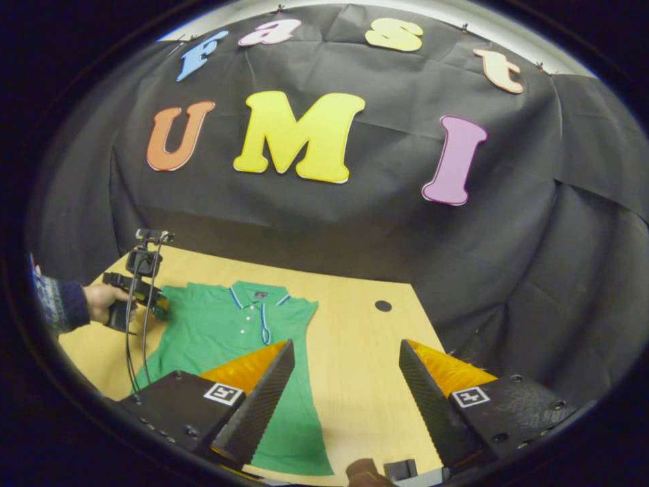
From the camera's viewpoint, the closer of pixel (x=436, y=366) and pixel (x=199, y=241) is pixel (x=436, y=366).
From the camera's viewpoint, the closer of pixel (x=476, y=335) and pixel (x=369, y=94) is pixel (x=369, y=94).
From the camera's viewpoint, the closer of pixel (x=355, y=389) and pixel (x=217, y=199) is pixel (x=355, y=389).
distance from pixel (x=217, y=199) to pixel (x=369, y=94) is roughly five hundred eighty-seven millimetres
